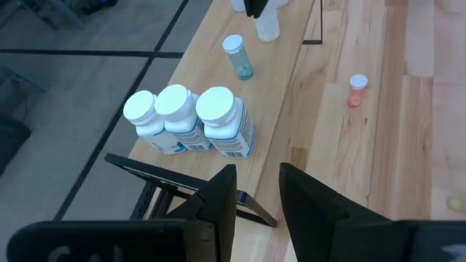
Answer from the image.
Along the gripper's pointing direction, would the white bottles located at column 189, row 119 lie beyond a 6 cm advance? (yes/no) yes
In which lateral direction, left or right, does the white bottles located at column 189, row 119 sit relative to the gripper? left
